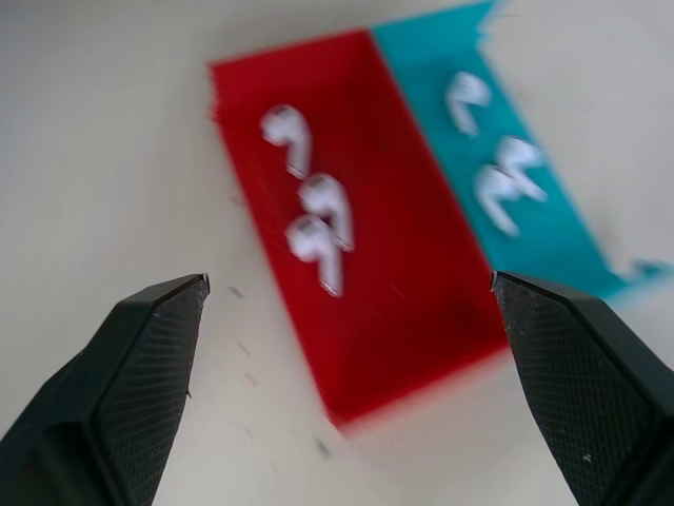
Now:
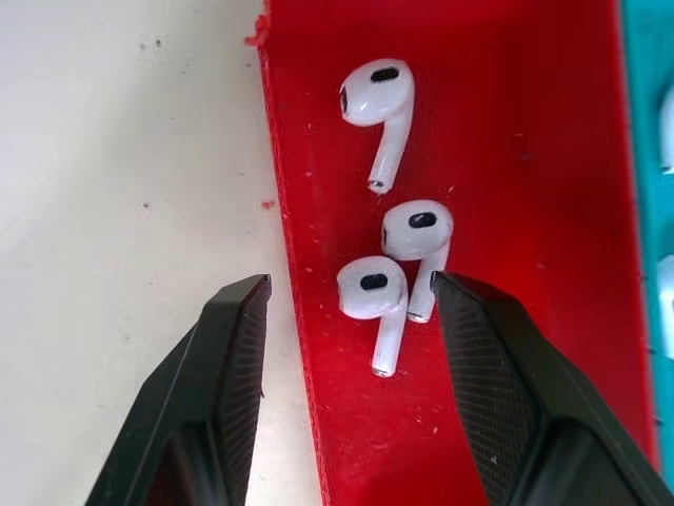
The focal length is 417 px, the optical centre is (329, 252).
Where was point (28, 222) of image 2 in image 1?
[90, 258]
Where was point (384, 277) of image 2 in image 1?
[313, 225]
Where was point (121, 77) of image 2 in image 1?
[139, 165]
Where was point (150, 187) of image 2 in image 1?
[163, 220]
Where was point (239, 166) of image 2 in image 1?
[216, 196]
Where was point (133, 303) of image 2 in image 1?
hidden
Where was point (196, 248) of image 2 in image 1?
[198, 249]
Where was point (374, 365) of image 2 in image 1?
[324, 287]
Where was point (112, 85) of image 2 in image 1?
[134, 171]
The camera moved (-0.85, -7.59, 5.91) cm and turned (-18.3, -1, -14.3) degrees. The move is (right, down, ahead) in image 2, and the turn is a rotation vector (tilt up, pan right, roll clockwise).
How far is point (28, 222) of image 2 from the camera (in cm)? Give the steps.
Same point in image 1: (90, 258)
Lens distortion: small
With the camera's turn undone = (90, 258) rotated by (18.3, 1, 14.3) degrees = (106, 59)
Shift in y = 59 - 222 = -163 px
Pixels from centre = 59 - 252 = -193 px
Depth = (focal length · move down - pixels from centre · move ahead) / shift = (417 · (-7.59) - (-193) · 5.91) / (-163) = (-3165.03 - (-1140.63)) / (-163) = -2024.4 / (-163) = 12.4 cm
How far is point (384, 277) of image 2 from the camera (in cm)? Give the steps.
Same point in image 1: (313, 225)
Lens distortion: small
With the camera's turn undone = (313, 225) rotated by (18.3, 1, 14.3) degrees = (345, 82)
Shift in y = 82 - 277 = -195 px
Pixels from centre = 82 - 252 = -170 px
Depth = (focal length · move down - pixels from centre · move ahead) / shift = (417 · (-7.59) - (-170) · 5.91) / (-195) = (-3165.03 - (-1004.7)) / (-195) = -2160.33 / (-195) = 11.1 cm
